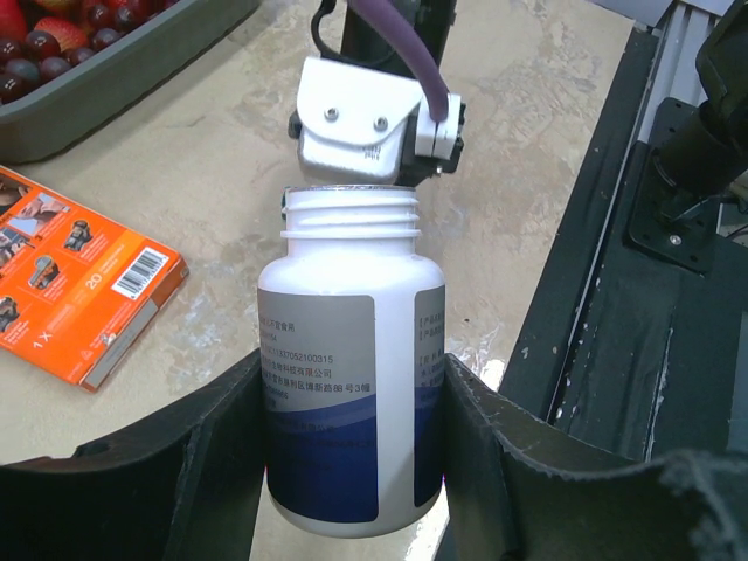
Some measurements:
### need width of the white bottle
45 mm

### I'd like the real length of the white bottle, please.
84 mm

